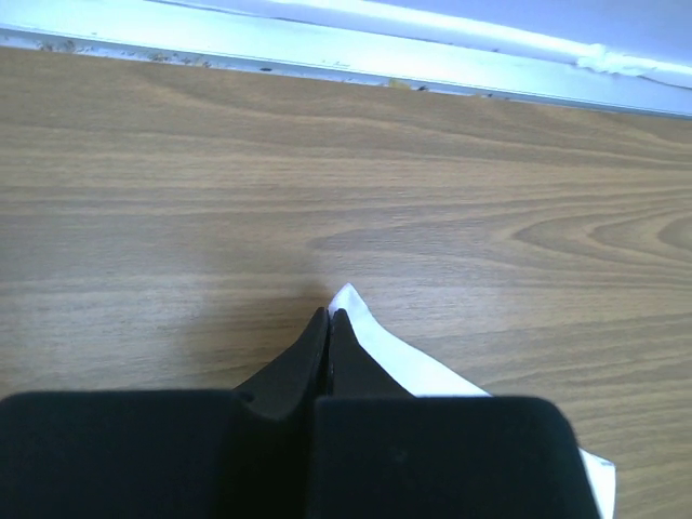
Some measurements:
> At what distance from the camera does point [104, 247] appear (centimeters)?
I'd say 15.5 cm.
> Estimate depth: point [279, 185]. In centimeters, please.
The depth is 17.3 cm.
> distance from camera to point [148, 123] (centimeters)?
Roughly 16.0 cm.
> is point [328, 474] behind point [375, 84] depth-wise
no
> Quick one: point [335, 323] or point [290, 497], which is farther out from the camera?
Probably point [335, 323].
